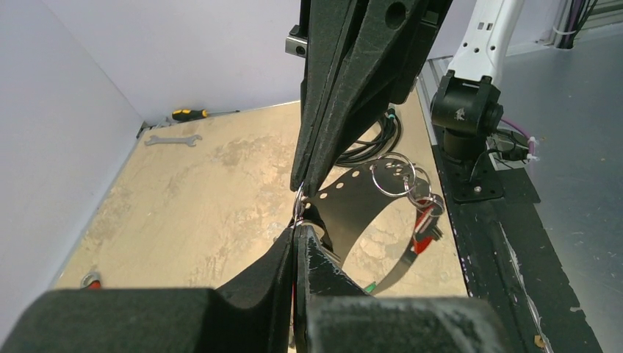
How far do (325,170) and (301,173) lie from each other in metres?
0.01

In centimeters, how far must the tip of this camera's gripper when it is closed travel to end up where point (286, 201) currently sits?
42.0

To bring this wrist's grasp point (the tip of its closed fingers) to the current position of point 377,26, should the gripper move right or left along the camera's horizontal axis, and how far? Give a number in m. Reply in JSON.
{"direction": "right", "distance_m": 0.032}

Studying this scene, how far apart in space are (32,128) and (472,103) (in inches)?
30.94

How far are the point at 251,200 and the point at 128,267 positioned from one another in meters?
0.25

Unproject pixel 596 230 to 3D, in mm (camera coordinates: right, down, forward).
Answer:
(357, 65, 398)

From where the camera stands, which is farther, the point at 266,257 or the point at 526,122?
the point at 526,122

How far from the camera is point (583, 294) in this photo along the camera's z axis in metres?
0.36

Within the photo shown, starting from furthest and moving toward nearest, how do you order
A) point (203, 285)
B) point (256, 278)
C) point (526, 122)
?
point (526, 122) > point (203, 285) > point (256, 278)

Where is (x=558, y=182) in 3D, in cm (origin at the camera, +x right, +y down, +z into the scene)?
(35.0, 0.5, 45.1)

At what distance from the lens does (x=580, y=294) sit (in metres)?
0.36

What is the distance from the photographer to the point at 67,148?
674 millimetres

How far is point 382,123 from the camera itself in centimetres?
61.0

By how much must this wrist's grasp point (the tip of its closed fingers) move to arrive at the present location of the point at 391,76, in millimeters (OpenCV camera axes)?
(46, -76, 10)

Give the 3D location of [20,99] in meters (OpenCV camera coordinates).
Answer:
(-0.567, -0.152, 0.599)

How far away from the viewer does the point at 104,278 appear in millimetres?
557

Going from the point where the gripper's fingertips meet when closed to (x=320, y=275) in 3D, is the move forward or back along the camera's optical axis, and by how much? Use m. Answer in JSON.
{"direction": "back", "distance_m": 0.060}

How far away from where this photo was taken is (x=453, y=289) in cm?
40.3

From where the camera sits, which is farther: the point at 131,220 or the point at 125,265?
the point at 131,220

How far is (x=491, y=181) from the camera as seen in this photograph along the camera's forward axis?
1.564 feet

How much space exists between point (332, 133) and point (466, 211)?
0.40m

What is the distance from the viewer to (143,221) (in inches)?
24.60

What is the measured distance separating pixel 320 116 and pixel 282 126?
590mm

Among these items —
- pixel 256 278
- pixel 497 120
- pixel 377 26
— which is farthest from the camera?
pixel 497 120

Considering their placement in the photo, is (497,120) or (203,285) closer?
(497,120)

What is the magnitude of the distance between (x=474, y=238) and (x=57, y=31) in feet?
3.02

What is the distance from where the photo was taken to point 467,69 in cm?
41.2
